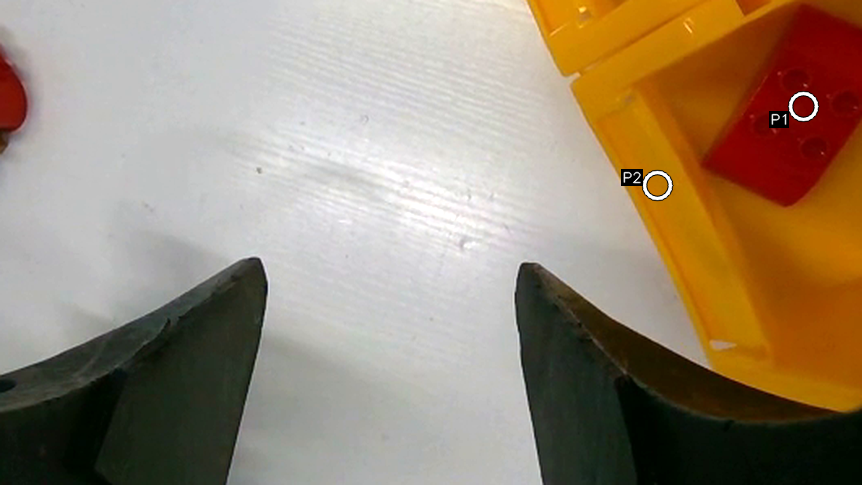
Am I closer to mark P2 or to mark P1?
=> Mark P2
